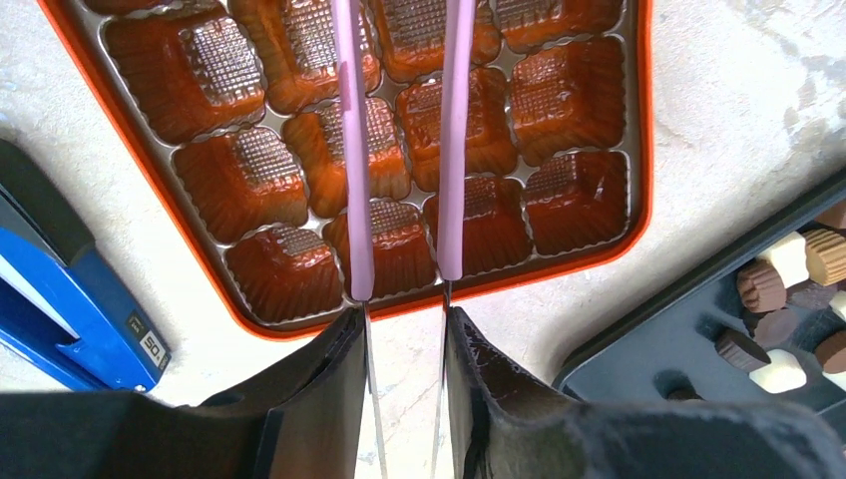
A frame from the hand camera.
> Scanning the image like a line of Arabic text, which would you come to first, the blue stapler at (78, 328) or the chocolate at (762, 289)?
the chocolate
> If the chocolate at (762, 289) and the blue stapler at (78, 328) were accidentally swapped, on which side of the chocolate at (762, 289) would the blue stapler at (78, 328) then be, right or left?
right
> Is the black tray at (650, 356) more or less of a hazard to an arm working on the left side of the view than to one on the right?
less
